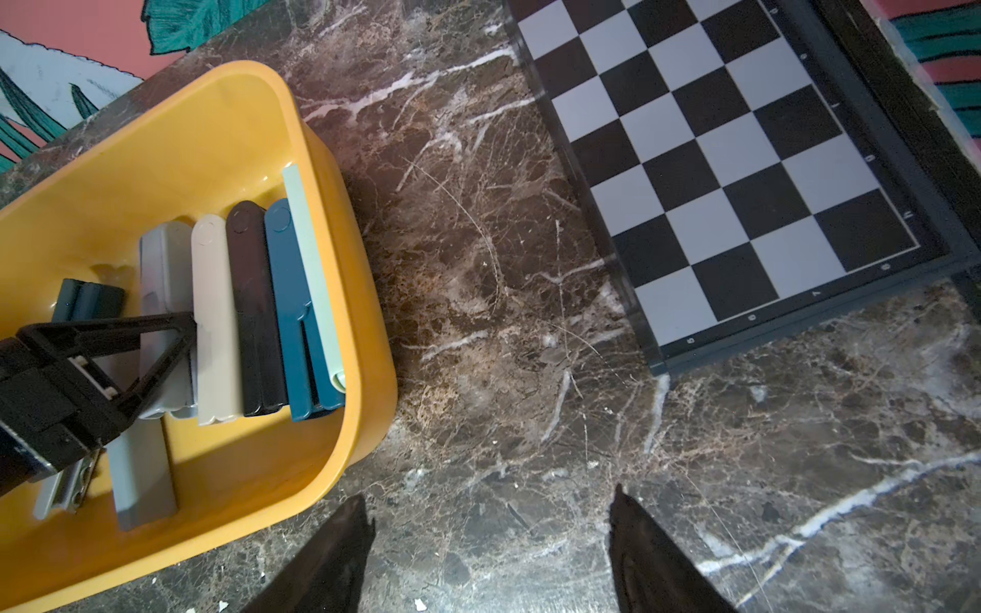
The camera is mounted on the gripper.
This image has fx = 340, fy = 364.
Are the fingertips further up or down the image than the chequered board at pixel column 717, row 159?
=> down
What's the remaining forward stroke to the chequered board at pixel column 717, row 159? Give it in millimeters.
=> 122
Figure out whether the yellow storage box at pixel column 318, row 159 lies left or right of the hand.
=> left
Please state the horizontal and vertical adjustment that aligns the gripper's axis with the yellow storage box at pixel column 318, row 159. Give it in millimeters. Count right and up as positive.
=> [-97, 75]
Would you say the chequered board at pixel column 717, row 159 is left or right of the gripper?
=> right
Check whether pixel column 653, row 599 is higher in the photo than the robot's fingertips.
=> no
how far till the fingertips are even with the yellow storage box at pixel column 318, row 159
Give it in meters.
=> 0.148
